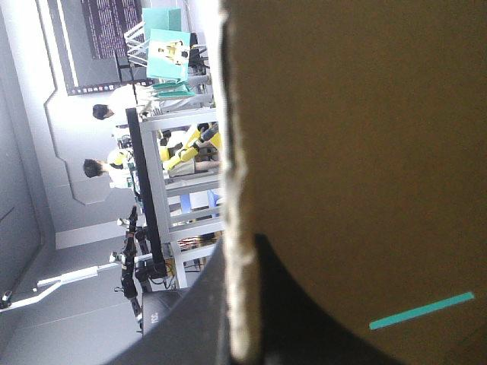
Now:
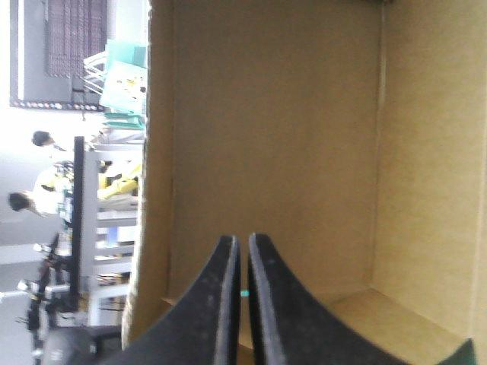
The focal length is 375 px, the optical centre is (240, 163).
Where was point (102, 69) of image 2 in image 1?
[142, 40]
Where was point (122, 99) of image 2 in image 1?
[167, 67]
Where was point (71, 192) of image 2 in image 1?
[134, 164]
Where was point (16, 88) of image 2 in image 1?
[70, 76]
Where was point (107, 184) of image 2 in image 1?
[170, 155]
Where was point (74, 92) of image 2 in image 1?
[121, 68]
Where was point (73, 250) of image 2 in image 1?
[148, 220]
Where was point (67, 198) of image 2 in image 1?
[133, 172]
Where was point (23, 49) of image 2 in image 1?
[67, 38]
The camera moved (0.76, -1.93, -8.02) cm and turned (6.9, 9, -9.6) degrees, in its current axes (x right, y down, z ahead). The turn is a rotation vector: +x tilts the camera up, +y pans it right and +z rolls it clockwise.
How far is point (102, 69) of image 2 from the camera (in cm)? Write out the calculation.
In image 1: (142, 40)
Lens distortion: small
Corrected for the turn = (142, 40) rotated by (-6.9, -9, 9.6) degrees = (100, 64)
Shift in y = 64 - 69 = -5 px, too small to triangulate
Depth by eye: about 336.2 cm
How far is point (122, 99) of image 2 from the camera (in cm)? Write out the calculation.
In image 1: (167, 67)
Lens distortion: small
Corrected for the turn = (167, 67) rotated by (-6.9, -9, 9.6) degrees = (120, 95)
Shift in y = 95 - 99 = -4 px, too small to triangulate
Depth by eye: about 317.2 cm
